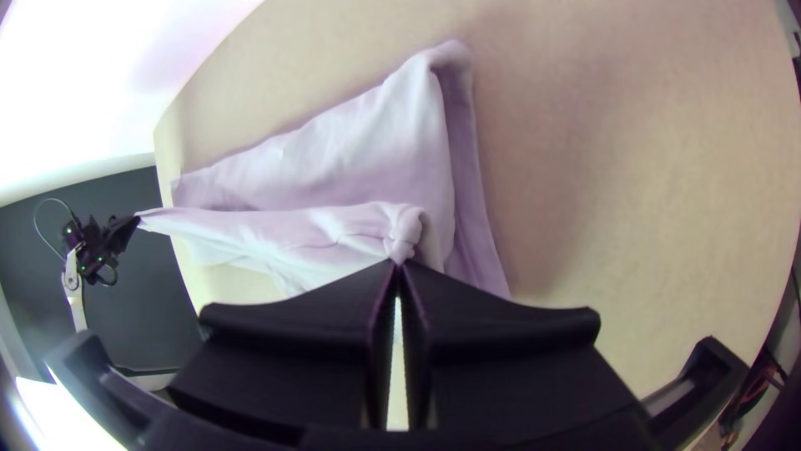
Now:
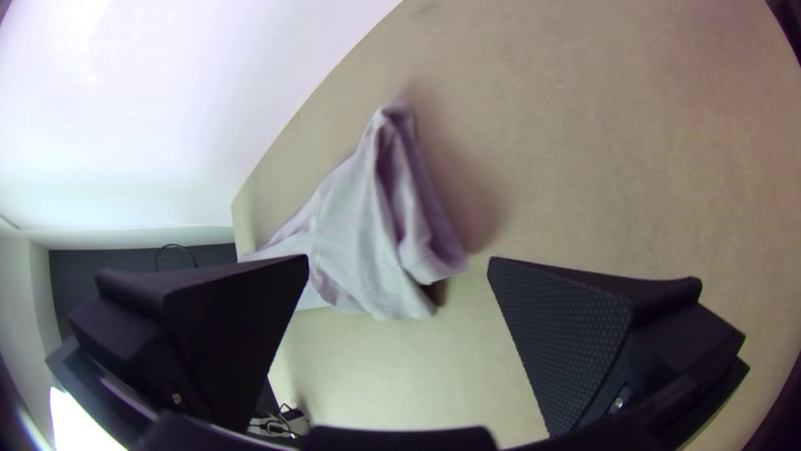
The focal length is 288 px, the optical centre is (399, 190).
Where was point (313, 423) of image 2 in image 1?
hidden
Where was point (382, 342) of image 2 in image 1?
hidden
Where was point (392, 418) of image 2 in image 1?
hidden
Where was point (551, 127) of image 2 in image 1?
[552, 135]
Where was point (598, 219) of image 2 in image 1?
[577, 248]
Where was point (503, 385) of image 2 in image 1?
hidden
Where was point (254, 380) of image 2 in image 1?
on the gripper
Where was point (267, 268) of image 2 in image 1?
on the gripper
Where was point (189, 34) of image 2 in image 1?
out of view
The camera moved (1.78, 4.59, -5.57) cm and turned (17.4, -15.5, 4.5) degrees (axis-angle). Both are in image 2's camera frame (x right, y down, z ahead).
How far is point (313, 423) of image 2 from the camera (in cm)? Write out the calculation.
Match in image 1: hidden, so can't triangulate
Depth by eye ≈ 51.2 cm
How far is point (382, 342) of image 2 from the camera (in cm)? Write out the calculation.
Match in image 1: hidden, so can't triangulate
Depth by eye ≈ 31.1 cm
